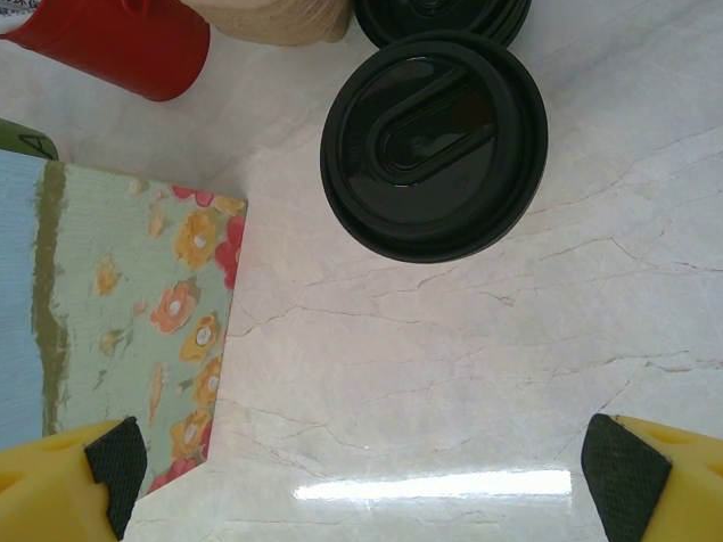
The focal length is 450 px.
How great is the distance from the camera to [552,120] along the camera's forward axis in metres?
0.26

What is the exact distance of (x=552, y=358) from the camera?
258 millimetres

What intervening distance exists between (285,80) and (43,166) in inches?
7.04

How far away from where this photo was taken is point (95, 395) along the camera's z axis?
0.25 meters

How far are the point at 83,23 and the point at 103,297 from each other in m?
0.17

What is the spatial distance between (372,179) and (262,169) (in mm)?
181

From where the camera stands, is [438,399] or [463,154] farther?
[438,399]

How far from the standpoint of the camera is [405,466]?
0.29 m

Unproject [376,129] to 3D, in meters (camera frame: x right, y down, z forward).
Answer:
(0.006, -0.053, 0.169)

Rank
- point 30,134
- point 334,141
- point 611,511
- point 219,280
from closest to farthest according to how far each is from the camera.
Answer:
point 611,511
point 334,141
point 219,280
point 30,134

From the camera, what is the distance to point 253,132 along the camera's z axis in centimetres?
33.2

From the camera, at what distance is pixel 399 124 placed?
0.17 meters

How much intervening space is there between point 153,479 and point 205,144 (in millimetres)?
247

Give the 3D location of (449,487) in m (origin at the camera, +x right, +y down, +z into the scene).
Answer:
(0.055, 0.137, 0.281)

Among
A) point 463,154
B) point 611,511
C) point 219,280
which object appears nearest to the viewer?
point 611,511

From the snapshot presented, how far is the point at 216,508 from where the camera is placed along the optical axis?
0.35 m

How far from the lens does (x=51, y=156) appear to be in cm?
38.5

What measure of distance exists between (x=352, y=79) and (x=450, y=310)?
0.15m

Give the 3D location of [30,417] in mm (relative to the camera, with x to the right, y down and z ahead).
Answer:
(-163, 72, 215)

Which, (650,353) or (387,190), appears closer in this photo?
(387,190)

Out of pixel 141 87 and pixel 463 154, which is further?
pixel 141 87

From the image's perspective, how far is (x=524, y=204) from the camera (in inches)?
6.29

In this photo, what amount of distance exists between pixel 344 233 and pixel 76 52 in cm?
20.9
